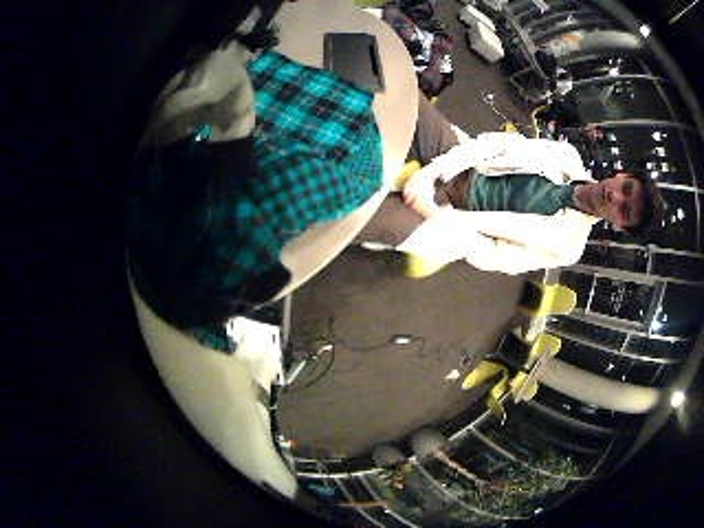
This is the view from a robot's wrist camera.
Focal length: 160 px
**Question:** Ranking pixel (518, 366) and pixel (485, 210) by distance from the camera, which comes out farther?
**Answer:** pixel (518, 366)

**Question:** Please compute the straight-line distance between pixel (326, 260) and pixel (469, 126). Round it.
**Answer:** 172 cm

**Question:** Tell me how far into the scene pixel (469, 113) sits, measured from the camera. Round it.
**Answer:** 142 cm

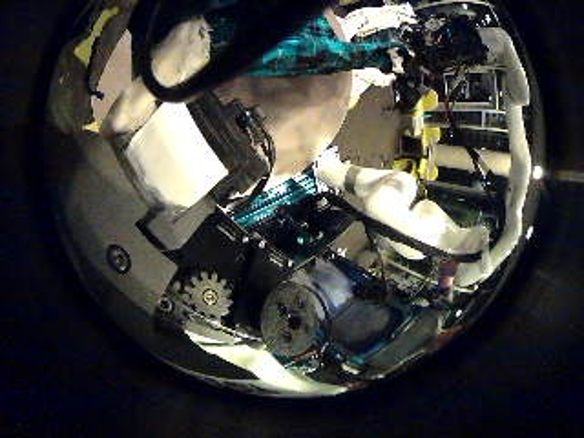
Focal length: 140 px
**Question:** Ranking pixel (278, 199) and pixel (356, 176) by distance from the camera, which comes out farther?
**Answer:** pixel (278, 199)

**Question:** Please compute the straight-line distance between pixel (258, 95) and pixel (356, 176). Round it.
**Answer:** 35 cm

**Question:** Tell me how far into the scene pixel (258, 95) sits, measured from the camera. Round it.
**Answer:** 33 cm

